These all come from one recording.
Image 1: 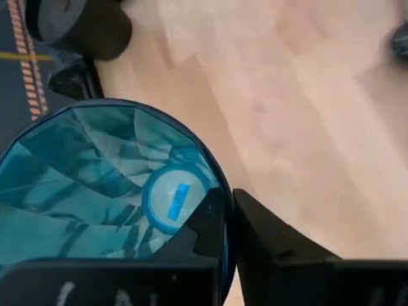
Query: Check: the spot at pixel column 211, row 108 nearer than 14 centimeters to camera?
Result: No.
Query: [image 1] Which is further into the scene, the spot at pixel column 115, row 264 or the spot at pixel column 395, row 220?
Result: The spot at pixel column 395, row 220.
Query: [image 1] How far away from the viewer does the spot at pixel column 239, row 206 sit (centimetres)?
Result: 8.8 centimeters.
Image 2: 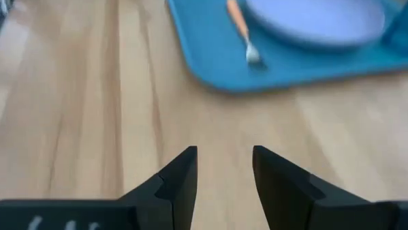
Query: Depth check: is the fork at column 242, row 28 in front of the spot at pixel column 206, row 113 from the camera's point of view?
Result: No.
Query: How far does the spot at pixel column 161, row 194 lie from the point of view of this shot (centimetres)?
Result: 5.9 centimeters.
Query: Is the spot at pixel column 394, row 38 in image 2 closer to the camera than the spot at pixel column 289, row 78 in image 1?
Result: No.
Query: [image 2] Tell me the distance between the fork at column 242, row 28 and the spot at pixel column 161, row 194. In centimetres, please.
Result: 36.2 centimeters.
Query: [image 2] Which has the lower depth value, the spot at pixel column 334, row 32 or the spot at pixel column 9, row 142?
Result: The spot at pixel column 9, row 142.
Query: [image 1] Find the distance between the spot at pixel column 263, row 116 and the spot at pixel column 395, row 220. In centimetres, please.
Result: 15.7 centimeters.
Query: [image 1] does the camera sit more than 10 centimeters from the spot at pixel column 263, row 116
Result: Yes.
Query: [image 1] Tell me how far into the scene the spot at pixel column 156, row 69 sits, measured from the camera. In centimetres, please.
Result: 36.9 centimeters.
